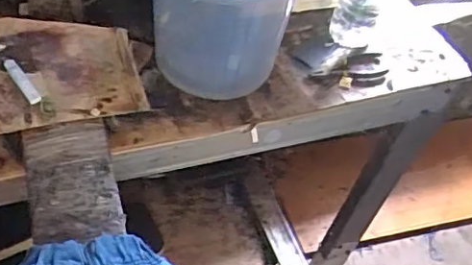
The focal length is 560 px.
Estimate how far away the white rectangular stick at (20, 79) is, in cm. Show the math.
Edge pixels: (6, 58), (38, 103)
Real size ≈ 6.5 cm
Size in the image = √((38 − 6)² + (103 − 58)²) = 55 px
Distance from the camera = focal length × real size ÷ size in the image = 560 × 6.5 ÷ 55 = 66.2 cm
